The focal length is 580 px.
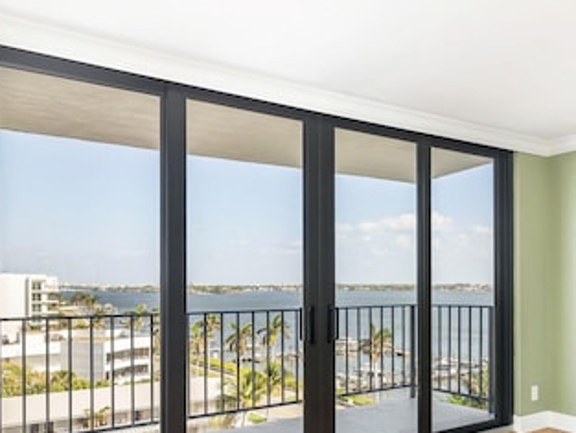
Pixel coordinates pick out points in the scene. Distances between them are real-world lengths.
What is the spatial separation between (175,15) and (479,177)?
2986mm

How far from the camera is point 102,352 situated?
15.0ft

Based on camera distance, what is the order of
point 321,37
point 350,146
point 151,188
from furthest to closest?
point 350,146, point 151,188, point 321,37

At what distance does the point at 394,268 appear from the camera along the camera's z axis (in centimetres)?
439

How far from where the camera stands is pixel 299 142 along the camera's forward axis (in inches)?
154

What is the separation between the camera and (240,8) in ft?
8.99

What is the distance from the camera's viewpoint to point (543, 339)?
186 inches

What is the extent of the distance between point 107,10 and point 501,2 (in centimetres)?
175

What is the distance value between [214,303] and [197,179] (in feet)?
3.69

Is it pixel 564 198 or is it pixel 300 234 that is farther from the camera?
pixel 564 198

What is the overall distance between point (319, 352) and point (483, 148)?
7.23ft

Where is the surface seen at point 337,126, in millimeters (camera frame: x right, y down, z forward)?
(350, -601, 3970)

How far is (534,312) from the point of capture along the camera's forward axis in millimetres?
4690

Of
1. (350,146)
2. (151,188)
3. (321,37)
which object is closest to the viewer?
(321,37)

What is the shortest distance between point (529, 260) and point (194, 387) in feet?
9.77

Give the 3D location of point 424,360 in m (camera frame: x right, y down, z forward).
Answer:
(1.01, 1.06, 4.14)

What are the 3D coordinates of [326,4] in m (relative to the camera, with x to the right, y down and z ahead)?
(0.18, -0.93, 2.65)

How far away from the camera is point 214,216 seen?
3902 mm

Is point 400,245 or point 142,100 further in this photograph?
point 400,245

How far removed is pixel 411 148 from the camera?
14.4 feet

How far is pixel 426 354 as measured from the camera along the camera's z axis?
4141 millimetres

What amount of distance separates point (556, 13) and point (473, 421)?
3411 millimetres

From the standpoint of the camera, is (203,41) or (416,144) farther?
(416,144)
